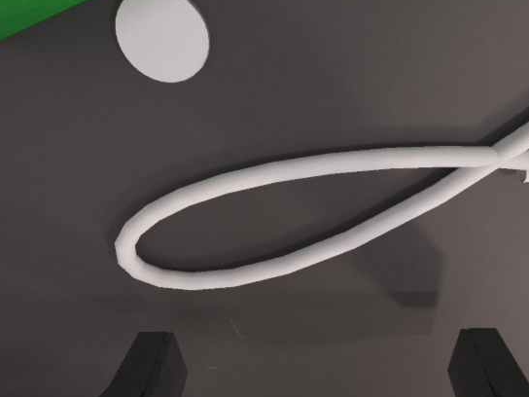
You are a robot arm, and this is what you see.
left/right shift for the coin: Left 3.6 cm
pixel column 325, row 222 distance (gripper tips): 4.6 cm
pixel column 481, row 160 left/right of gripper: Right
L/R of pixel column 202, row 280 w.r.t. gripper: Left
